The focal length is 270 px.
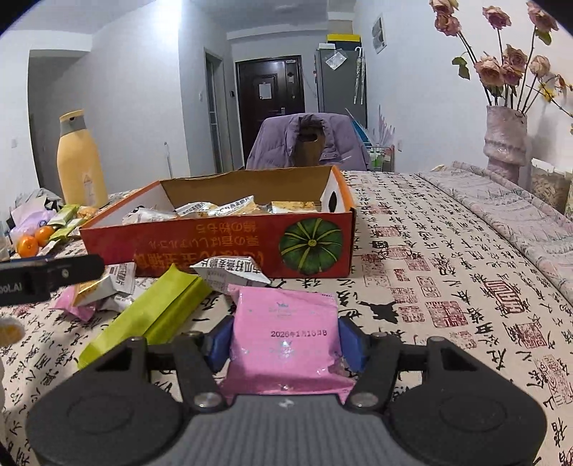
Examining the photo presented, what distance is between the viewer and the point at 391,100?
5.803ft

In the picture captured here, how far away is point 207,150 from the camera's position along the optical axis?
3.20m

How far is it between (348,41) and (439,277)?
3362 mm

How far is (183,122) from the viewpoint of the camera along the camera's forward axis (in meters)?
2.43

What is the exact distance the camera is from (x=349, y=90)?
256.2cm

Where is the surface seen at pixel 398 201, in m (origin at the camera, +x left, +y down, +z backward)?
(-0.210, -0.108, -0.466)

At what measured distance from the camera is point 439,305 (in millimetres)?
213

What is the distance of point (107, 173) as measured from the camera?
8.768 feet

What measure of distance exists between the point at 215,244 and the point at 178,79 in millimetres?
2900

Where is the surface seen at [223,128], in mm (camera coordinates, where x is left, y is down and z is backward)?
(985, -2014, -3687)

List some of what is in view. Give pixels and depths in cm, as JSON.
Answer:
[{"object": "open red-orange cardboard box", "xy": [214, 247], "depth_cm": 25.5}, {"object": "pink packet", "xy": [284, 322], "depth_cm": 12.9}, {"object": "white packet", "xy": [229, 274], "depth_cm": 20.8}, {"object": "green packet", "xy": [150, 315], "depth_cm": 18.8}]

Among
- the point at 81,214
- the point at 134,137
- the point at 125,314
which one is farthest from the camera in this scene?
the point at 134,137

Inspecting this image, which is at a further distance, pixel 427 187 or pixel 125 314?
pixel 427 187

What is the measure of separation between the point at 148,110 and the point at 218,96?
1.52m

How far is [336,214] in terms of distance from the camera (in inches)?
8.96

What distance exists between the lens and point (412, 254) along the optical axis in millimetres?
295

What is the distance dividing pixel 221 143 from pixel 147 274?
12.731 feet

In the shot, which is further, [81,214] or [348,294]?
[81,214]
